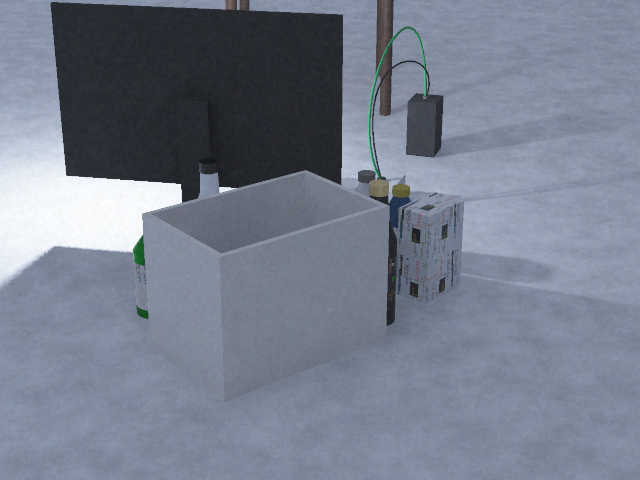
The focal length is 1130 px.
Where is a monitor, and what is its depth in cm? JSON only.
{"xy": [198, 93], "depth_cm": 197.5}
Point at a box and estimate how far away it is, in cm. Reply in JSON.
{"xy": [429, 246], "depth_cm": 182.0}
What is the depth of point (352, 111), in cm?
287.0
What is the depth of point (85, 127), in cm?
204.3
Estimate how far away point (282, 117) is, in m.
1.961
